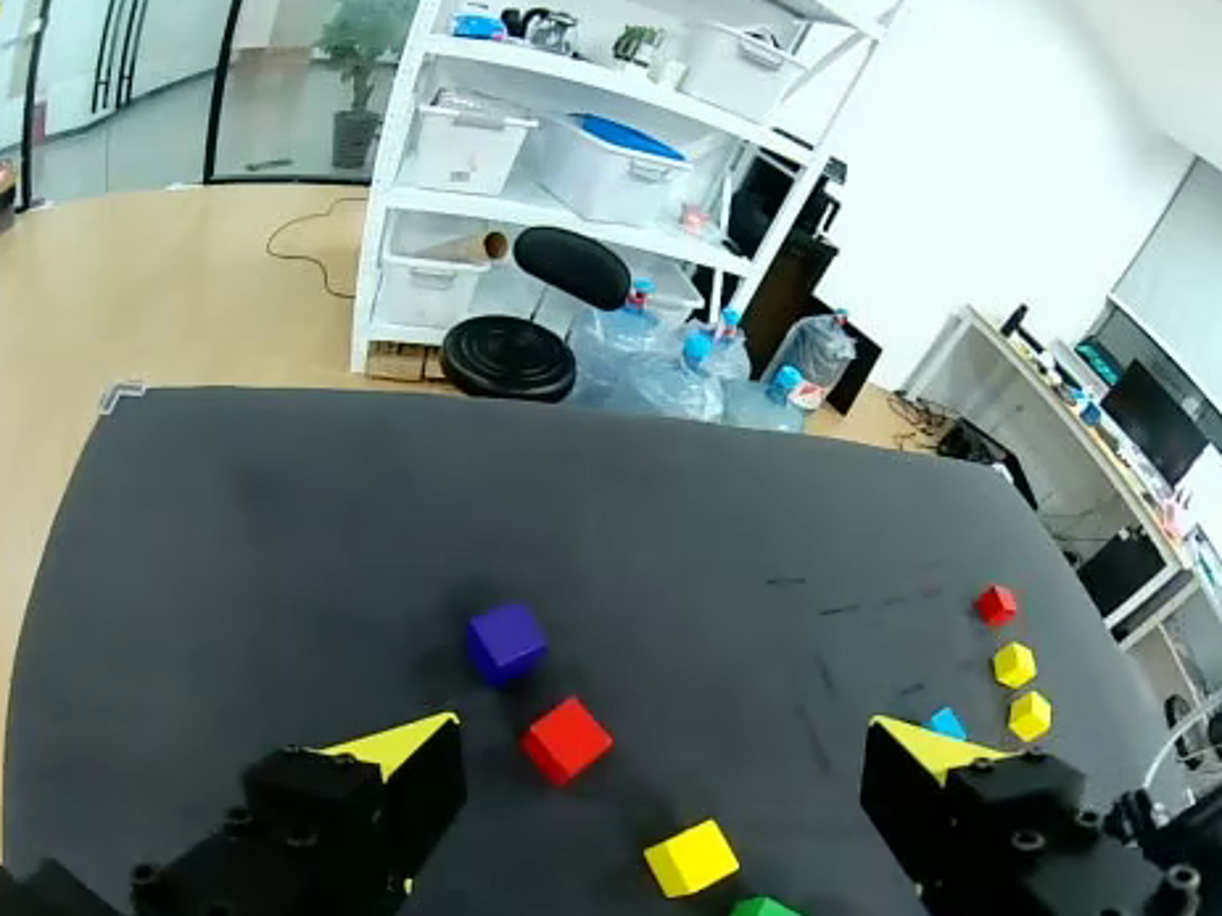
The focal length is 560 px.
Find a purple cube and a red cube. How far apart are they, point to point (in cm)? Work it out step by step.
Purple cube: at (505, 640), depth ≈ 27.0 cm
Red cube: at (568, 740), depth ≈ 24.8 cm
Gap across the image ≈ 5.6 cm
Depth gap = 27.0 − 24.8 = 2.2 cm
Total distance = √(gap across the image² + depth gap²) = √(5.6² + 2.2²) = 6.0 cm
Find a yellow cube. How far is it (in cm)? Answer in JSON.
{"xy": [692, 859], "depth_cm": 22.8}
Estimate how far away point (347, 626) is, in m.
0.261
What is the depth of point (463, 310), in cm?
137.5
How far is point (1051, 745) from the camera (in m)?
0.423
